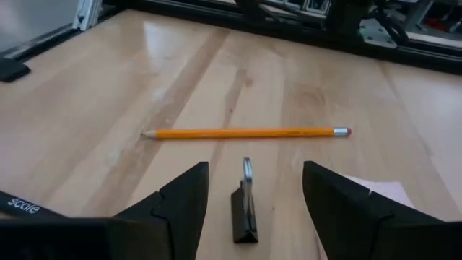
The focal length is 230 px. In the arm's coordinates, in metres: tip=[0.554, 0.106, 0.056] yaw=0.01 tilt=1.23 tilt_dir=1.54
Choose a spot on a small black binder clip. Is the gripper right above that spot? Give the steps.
Small black binder clip: at (245, 206)
Spot straight below the gripper: (241, 221)
Offset right in the image ~ 0.003 m
Offset up in the image ~ 0.009 m
Image right, in the arm's axes = (cos(yaw), sin(yaw)) = (cos(0.01), sin(0.01)) = (1.000, 0.010)
Image up, in the arm's axes = (-sin(yaw), cos(yaw)) = (-0.010, 1.000)
Move = offset right * image right + offset up * image up = 0.003 * (1.000, 0.010) + 0.009 * (-0.010, 1.000) = (0.003, 0.009) m
New position = tip + move = (0.554, 0.106) + (0.003, 0.009) = (0.557, 0.115) m
Distance to move = sqrt(0.003**2 + 0.009**2) = 0.009 m
Lined up (within 0.02 m)? 0.009 < 0.02, so yes
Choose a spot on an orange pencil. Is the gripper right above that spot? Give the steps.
Orange pencil: at (245, 133)
Spot straight below the gripper: (241, 221)
Offset right in the image ~ 0.007 m
Offset up in the image ~ 0.082 m
Image right, in the arm's axes = (cos(yaw), sin(yaw)) = (cos(0.01), sin(0.01)) = (1.000, 0.010)
Image up, in the arm's axes = (-sin(yaw), cos(yaw)) = (-0.010, 1.000)
Move = offset right * image right + offset up * image up = 0.007 * (1.000, 0.010) + 0.082 * (-0.010, 1.000) = (0.006, 0.082) m
New position = tip + move = (0.554, 0.106) + (0.006, 0.082) = (0.560, 0.188) m
Distance to move = sqrt(0.006**2 + 0.082**2) = 0.082 m
Lined up (within 0.02 m)? 0.082 >= 0.02, so no
